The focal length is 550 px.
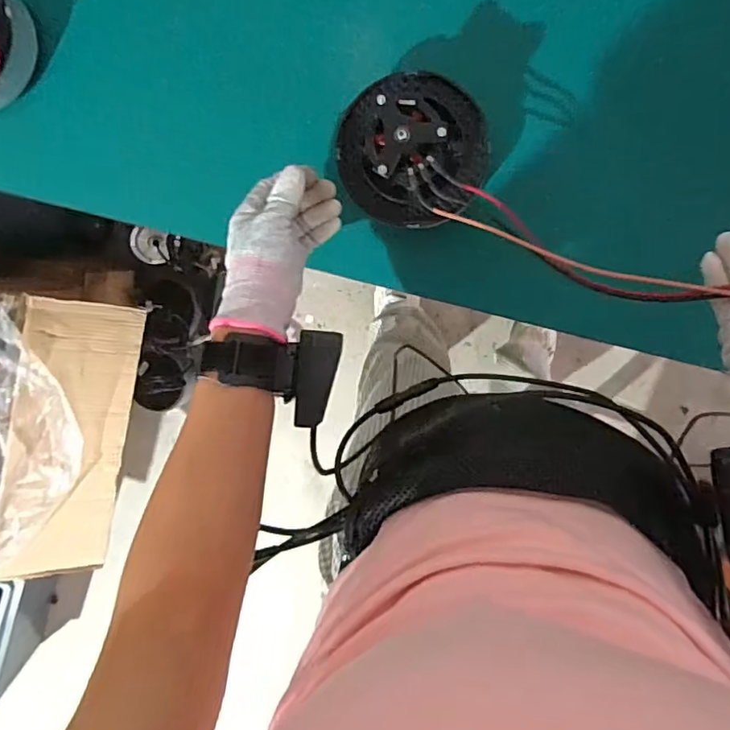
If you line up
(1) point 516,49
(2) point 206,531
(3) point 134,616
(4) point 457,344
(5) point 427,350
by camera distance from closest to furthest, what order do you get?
(3) point 134,616, (2) point 206,531, (1) point 516,49, (5) point 427,350, (4) point 457,344

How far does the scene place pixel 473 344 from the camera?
1255mm

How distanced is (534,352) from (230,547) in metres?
0.910

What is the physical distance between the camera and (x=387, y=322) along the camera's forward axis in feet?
3.688

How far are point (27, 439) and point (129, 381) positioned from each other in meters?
0.188

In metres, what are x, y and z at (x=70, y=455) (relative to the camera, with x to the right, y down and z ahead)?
(-0.544, 0.153, 1.105)

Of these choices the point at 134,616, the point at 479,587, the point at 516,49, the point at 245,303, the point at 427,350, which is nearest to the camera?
the point at 479,587

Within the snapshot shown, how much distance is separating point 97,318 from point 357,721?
1025 millimetres

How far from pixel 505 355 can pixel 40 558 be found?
3.261 ft

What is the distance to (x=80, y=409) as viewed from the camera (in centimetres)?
107.8

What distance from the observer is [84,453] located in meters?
1.099

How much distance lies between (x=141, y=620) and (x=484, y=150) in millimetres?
391

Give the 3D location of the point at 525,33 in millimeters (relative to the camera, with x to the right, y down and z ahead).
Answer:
(142, -294, 439)

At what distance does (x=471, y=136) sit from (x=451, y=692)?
378mm

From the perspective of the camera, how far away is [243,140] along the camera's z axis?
0.788 metres

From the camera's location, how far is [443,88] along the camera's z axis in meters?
0.424

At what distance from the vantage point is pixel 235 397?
1.192 feet

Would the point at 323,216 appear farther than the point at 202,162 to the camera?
No

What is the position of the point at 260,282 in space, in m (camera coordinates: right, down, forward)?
(-0.072, -0.063, 0.390)

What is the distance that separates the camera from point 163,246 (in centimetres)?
123.9

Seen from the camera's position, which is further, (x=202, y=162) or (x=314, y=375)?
(x=202, y=162)

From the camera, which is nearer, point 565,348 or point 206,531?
point 206,531

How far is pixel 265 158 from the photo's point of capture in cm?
81.0
